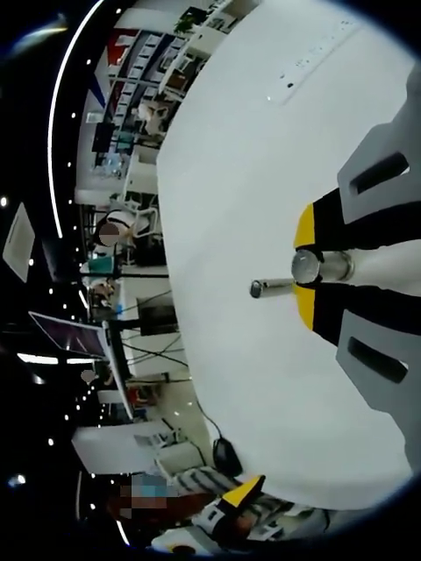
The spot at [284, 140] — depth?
167 millimeters.
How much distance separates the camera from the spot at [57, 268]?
1283 millimeters.
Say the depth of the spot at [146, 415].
3846 millimeters.
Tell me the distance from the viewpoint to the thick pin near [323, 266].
92 millimeters.
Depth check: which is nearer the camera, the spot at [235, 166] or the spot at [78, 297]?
The spot at [235, 166].
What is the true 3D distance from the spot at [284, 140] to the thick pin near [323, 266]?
169 millimeters.
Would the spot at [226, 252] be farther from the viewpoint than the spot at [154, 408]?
No.
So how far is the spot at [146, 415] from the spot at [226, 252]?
5813 millimeters.
